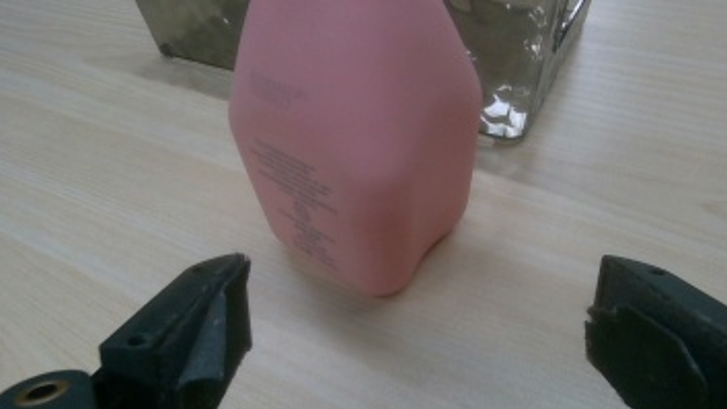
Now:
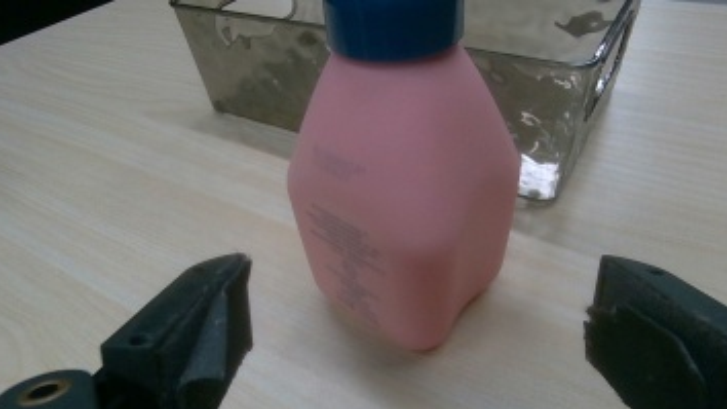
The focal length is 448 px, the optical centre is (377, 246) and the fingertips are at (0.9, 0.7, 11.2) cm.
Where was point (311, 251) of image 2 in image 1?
[262, 195]
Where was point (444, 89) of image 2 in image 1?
out of view
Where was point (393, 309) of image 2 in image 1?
[350, 252]
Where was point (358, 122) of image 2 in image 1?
[296, 39]
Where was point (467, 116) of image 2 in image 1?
[419, 31]
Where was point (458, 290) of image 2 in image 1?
[420, 231]
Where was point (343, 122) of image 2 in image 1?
[281, 40]
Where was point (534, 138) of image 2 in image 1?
[501, 75]
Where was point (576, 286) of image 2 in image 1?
[544, 225]
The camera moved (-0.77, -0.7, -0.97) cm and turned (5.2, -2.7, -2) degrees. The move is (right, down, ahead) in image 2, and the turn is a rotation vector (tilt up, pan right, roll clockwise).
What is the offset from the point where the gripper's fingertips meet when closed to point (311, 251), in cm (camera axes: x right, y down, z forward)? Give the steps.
In image 1: (262, 195)
Lens distortion: small
With the camera's turn undone = (262, 195) rotated by (-5.2, 2.7, 2) degrees = (286, 233)
Disparity in x = 286 − 311 = -25 px
Pixels from centre = 286 − 377 = -91 px
Depth = (focal length × move right − pixels from centre × move ahead) / disparity = (448 × (-0.77) − (-91) × (-0.97)) / (-25) = (-344.96 − 88.27) / (-25) = -433.23 / (-25) = 17.3 cm
Right of the camera = (x − centre x) × depth / focal length = (311 − 377) × 17.3 / 448 = -2.5 cm
Down from the camera = (y − centre y) × depth / focal length = (251 − 246) × 17.3 / 448 = 0.2 cm
Offset = (right, down, depth) − fingertips = (-2.5, 0.2, 17.3) − (0.9, 0.7, 11.2) = (-3.4, -0.5, 6.1) cm
If I closed now, would that point be between the fingertips? no
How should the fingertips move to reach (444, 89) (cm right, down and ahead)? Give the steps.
In image 1: out of view, so can't triangulate
Depth ≈ 11.9 cm
Right of the camera = (x − centre x) × depth / focal length = (444 − 377) × 11.9 / 448 = 1.8 cm
Down from the camera = (y − centre y) × depth / focal length = (89 − 246) × 11.9 / 448 = -4.2 cm
Offset = (right, down, depth) − fingertips = (1.8, -4.2, 11.9) − (0.9, 0.7, 11.2) = (0.9, -4.9, 0.7) cm
If I closed now, would that point be between the fingertips? no
